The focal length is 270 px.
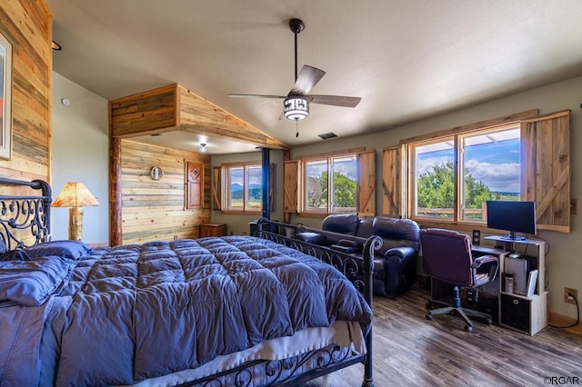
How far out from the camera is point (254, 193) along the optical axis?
23.4 feet

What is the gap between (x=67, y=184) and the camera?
10.8 ft

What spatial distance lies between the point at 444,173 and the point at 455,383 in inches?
118

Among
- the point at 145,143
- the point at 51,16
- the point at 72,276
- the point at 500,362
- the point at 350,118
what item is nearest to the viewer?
the point at 72,276

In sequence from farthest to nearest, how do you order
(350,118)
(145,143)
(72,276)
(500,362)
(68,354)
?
(145,143) → (350,118) → (500,362) → (72,276) → (68,354)

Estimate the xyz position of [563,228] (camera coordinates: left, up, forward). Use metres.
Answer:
(-2.84, -0.36, 2.80)

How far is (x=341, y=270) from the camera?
7.26ft

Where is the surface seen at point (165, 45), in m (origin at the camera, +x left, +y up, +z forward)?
(1.42, 1.68, 3.06)

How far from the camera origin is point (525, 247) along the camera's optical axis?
3057mm

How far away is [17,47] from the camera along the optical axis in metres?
2.03

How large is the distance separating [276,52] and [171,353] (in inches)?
117

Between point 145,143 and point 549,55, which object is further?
point 145,143

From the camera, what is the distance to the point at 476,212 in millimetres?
3750

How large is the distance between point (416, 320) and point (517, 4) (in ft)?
9.93

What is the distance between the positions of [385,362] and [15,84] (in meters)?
3.60

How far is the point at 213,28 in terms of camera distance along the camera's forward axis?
273 cm

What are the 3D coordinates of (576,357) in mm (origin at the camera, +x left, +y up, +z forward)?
(-2428, -1394, 2281)

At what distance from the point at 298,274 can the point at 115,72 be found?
3.81 meters

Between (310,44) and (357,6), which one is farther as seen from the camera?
(310,44)

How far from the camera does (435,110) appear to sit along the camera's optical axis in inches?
152

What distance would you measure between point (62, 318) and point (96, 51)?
334cm

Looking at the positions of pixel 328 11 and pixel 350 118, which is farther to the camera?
pixel 350 118

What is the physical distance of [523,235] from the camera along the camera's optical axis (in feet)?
10.3
